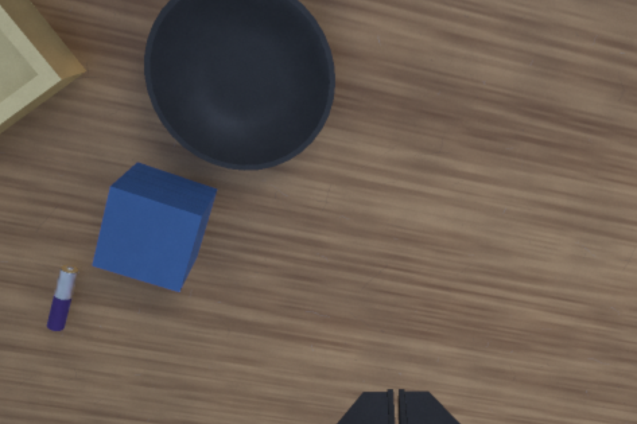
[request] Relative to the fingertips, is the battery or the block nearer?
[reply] The block
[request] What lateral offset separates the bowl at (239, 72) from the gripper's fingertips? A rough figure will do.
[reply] Left 78 millimetres
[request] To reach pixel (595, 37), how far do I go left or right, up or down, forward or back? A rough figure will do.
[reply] Right 120 millimetres, up 61 millimetres, forward 269 millimetres
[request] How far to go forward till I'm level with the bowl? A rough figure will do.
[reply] 254 millimetres
